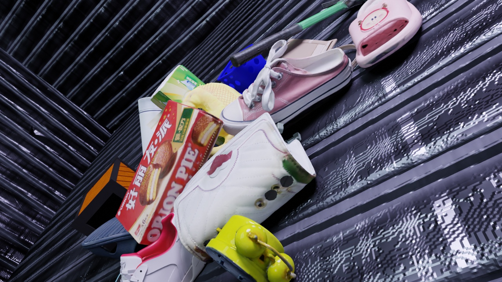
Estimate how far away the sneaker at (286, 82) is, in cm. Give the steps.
Opposite edges: (223, 124), (352, 44)
Real span across the view ~ 24.8 cm
Span in the image = sqrt((352 - 223)**2 + (124 - 44)**2) = 152 px
Focal length ~ 360 px
Depth = focal length * real span / span in the image = 360 * 24.8 / 152 = 58.7 cm
